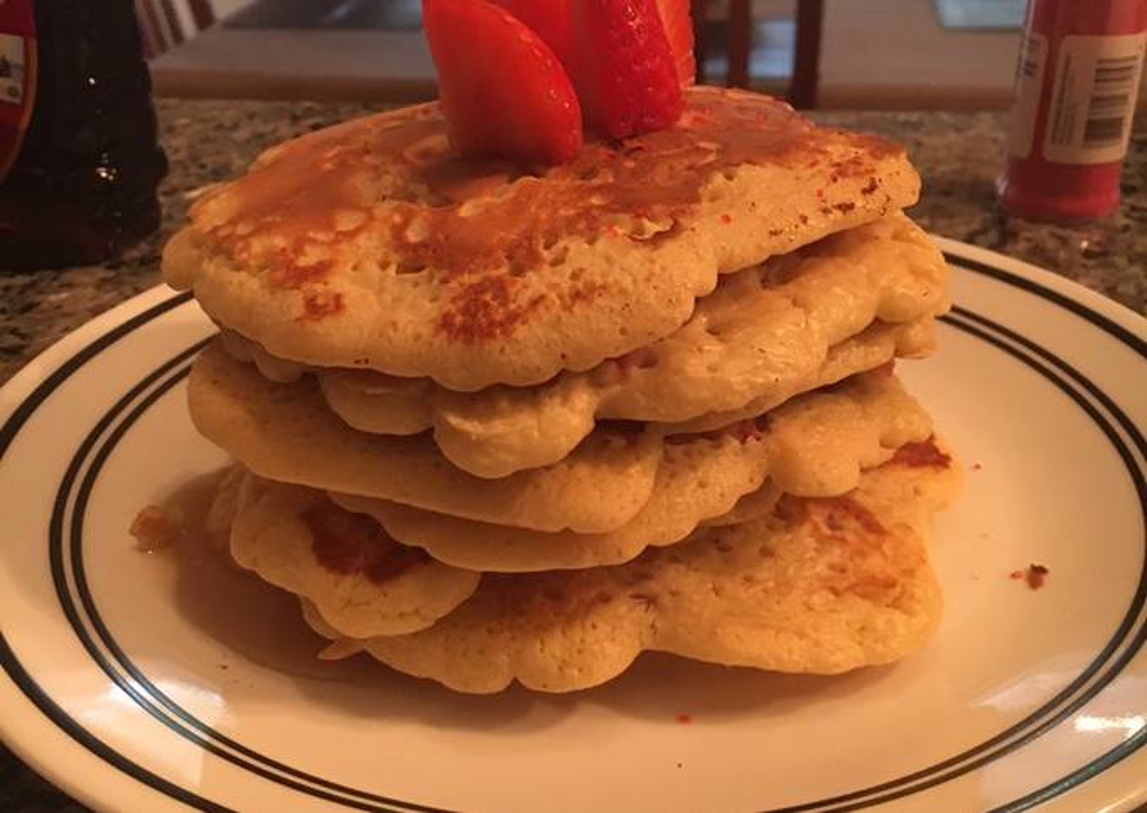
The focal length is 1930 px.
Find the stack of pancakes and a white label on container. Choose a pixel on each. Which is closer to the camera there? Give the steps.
Stack of pancakes: pixel (576, 392), depth ≈ 33.7 cm
White label on container: pixel (1093, 98), depth ≈ 51.8 cm
Comparison: 33.7 < 51.8
Answer: stack of pancakes
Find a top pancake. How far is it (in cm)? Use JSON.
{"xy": [518, 240], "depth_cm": 34.6}
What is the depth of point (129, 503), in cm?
39.8
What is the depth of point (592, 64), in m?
0.37
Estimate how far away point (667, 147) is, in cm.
37.3
